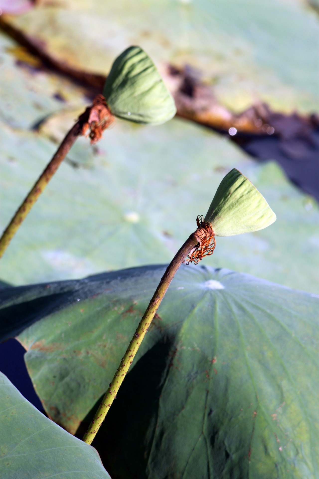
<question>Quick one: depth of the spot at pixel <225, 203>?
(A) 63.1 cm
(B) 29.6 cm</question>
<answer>(A) 63.1 cm</answer>
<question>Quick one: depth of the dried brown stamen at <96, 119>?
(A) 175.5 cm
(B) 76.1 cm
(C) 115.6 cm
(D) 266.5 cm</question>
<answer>(B) 76.1 cm</answer>
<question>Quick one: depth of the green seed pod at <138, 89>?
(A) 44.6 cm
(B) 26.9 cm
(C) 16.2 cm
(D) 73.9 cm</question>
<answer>(D) 73.9 cm</answer>
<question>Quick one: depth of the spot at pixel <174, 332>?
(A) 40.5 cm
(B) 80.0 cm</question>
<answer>(B) 80.0 cm</answer>
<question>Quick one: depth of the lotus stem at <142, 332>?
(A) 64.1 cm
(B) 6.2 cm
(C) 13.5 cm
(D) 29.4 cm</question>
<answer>(A) 64.1 cm</answer>
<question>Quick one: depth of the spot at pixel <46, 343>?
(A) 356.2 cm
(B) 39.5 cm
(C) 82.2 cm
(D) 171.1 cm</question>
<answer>(C) 82.2 cm</answer>
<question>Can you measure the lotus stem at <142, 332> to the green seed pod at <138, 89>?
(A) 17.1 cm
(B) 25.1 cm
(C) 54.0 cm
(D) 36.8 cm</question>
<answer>(B) 25.1 cm</answer>
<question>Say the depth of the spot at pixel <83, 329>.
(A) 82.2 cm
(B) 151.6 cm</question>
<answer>(A) 82.2 cm</answer>
